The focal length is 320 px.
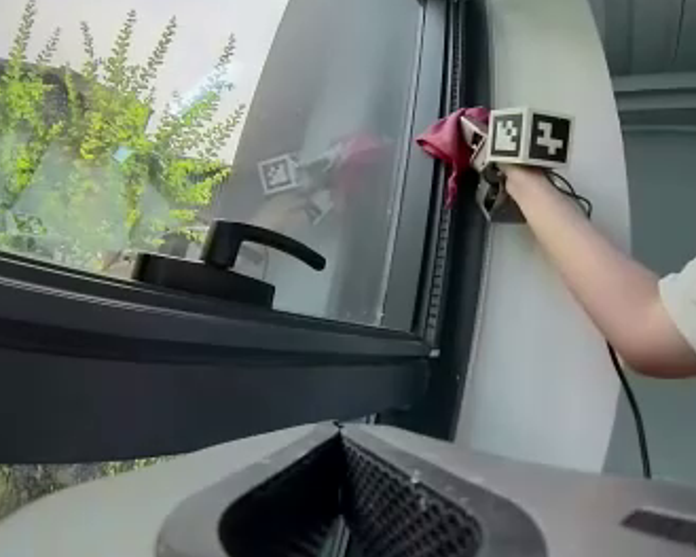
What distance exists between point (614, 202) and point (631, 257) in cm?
8.7

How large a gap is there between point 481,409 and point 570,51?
0.66 metres

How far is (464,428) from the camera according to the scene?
1.522 feet

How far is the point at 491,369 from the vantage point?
1.513 feet

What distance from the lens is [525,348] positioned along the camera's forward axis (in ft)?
1.44

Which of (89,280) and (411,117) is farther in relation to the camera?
(411,117)

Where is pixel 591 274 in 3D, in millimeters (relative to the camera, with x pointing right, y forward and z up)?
(267, 304, 3)

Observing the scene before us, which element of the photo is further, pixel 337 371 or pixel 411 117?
pixel 411 117

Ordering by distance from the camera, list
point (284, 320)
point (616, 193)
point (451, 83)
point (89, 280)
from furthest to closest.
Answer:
point (451, 83), point (616, 193), point (284, 320), point (89, 280)

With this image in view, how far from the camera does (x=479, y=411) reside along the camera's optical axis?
457mm

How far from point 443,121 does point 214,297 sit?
460mm

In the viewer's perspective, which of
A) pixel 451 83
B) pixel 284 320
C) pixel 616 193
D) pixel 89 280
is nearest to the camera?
pixel 89 280

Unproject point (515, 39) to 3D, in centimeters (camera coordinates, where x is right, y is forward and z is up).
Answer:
(34.9, 52.0, 48.7)

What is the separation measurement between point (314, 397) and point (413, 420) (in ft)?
0.91

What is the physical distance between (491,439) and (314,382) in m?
0.33

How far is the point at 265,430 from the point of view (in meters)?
0.23

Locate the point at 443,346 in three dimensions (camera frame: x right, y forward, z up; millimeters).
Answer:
(147, 482, -105)

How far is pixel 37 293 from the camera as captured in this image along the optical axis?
0.340 ft

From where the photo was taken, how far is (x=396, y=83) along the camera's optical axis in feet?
1.86

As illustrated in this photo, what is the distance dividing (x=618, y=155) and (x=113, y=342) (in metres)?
0.64

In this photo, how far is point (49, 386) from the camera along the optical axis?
0.380 feet

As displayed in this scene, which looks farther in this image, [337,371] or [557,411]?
[557,411]

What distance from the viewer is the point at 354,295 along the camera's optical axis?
52.3 cm
